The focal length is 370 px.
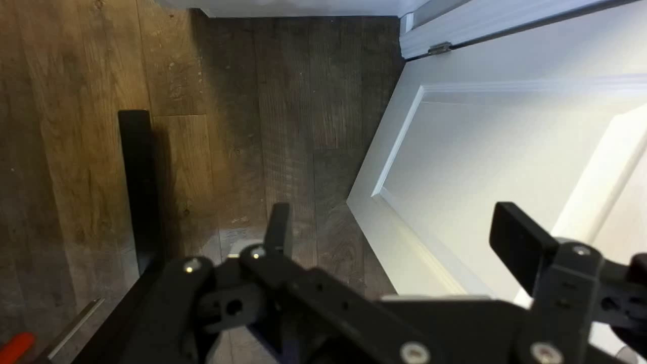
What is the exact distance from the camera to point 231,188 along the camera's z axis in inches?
45.38

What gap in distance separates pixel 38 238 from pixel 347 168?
968 mm

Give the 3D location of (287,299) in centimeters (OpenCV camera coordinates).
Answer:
(-0.9, 2.9, 9.2)

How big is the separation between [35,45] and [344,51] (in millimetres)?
855

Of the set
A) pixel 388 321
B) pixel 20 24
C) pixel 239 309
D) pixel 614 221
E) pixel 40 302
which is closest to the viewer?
pixel 388 321

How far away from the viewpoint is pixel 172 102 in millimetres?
1080

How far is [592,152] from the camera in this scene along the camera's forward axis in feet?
1.390

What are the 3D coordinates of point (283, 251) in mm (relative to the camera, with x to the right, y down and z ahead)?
(-14, 23, 124)

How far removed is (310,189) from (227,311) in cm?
106.4

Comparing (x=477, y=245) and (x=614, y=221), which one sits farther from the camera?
(x=477, y=245)

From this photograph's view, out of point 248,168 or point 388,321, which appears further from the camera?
point 248,168

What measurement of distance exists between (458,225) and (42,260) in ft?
3.994

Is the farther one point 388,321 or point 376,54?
point 376,54

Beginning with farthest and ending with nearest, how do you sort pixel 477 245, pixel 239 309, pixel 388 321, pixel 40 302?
pixel 40 302 → pixel 477 245 → pixel 239 309 → pixel 388 321

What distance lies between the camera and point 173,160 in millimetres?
1116

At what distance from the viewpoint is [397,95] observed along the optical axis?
1.089 meters

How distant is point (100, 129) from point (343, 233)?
795 millimetres

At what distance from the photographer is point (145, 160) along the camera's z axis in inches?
40.16

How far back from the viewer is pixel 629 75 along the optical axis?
14.82 inches

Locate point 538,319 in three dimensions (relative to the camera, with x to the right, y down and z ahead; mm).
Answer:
(46, 29, 80)

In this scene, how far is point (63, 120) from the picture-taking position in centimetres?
106.2

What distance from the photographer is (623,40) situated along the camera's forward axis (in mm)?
383

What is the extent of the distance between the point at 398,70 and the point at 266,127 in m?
0.434
